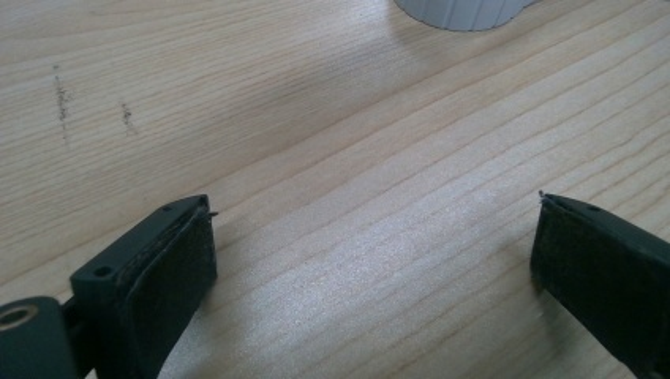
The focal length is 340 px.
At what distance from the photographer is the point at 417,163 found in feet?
0.36

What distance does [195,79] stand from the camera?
0.13 metres

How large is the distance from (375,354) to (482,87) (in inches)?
3.87

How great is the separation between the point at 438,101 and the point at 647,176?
69 millimetres

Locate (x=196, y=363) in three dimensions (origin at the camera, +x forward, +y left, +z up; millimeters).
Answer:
(86, 35, -44)

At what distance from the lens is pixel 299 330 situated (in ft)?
0.29

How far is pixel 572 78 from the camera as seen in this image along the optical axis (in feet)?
0.41

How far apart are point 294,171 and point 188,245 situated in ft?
0.15

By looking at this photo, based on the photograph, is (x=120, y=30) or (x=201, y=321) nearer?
(x=201, y=321)

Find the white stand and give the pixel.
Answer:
(462, 13)

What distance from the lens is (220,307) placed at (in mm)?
92

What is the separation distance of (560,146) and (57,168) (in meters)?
0.17

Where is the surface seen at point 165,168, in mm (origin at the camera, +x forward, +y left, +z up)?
(112, 56, 7)

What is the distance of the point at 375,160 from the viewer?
112 millimetres

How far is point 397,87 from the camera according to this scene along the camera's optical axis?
0.12 m

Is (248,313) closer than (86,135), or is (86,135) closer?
(248,313)

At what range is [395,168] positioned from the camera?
111 millimetres

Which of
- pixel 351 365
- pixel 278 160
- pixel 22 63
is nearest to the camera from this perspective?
pixel 351 365
